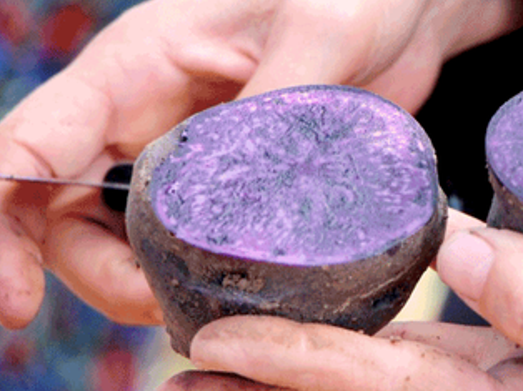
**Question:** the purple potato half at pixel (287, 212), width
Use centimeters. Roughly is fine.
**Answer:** 8 cm.

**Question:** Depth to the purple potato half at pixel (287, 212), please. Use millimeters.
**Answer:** 338 mm.

